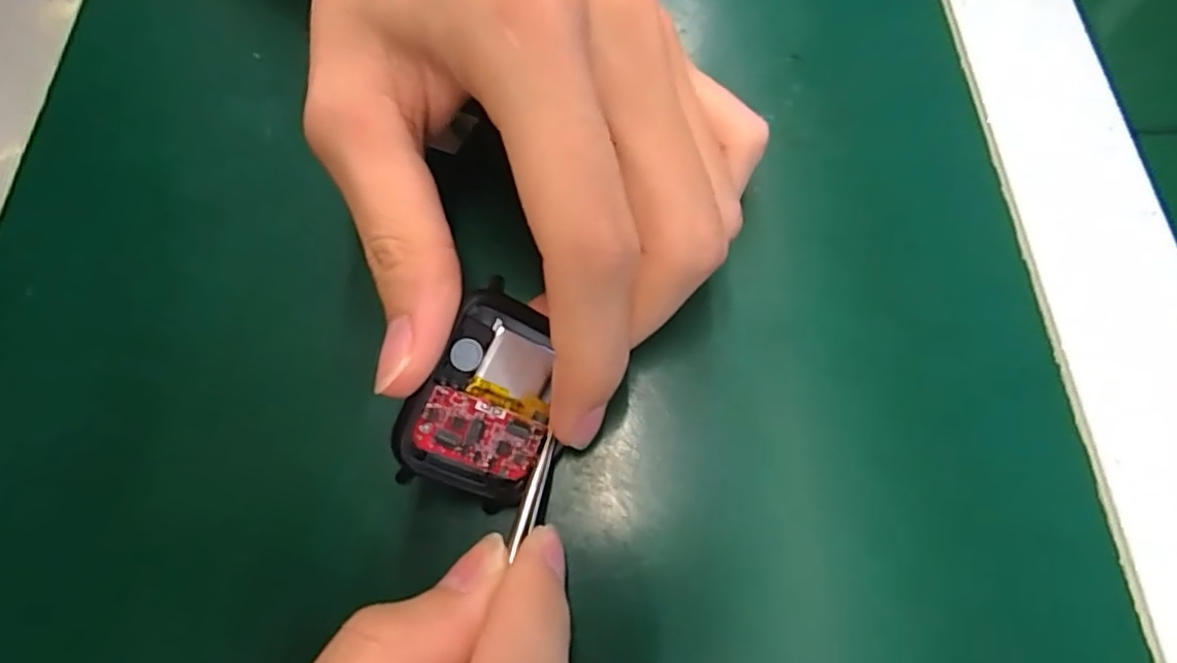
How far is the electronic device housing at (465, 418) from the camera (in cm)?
14.0
